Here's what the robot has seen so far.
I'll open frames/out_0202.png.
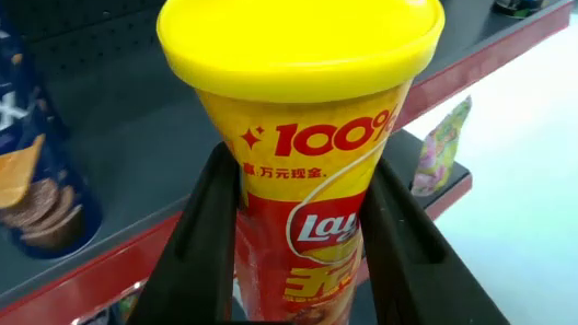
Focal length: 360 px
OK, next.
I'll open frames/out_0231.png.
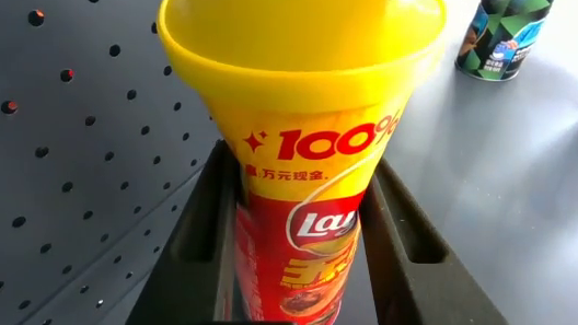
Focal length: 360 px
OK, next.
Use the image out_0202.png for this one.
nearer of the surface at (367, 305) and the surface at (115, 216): The surface at (115, 216).
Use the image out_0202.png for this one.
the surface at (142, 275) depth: 27.1 cm.
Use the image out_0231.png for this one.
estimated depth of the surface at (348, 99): 6.2 cm.
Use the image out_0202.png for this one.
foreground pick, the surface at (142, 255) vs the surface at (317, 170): The surface at (317, 170).
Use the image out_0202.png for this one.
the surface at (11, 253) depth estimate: 25.4 cm.
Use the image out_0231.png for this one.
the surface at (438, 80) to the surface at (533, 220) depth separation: 12.3 cm.
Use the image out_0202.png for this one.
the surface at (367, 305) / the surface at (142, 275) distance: 87.9 cm.
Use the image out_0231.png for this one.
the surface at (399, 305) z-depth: 7.4 cm.
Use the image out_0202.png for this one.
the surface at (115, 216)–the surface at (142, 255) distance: 3.9 cm.
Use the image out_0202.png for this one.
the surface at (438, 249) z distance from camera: 8.1 cm.
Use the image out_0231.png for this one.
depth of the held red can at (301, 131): 6.9 cm.
